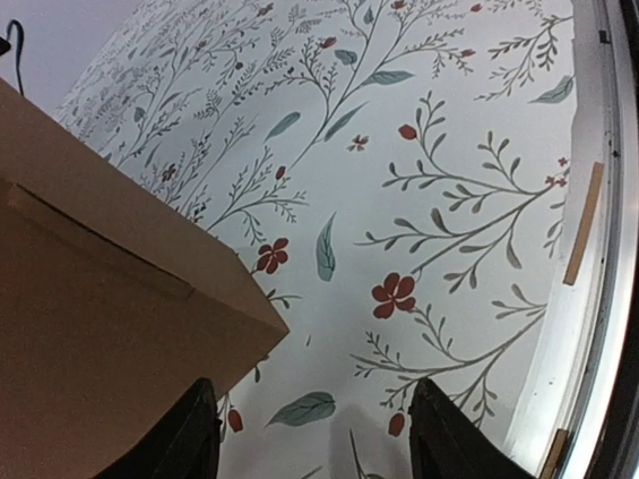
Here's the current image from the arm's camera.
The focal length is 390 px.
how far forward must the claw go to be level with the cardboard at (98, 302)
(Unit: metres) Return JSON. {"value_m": 0.011}
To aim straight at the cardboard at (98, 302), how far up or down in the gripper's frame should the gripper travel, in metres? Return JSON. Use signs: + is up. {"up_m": 0.021}
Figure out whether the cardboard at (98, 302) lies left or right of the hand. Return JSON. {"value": "left"}
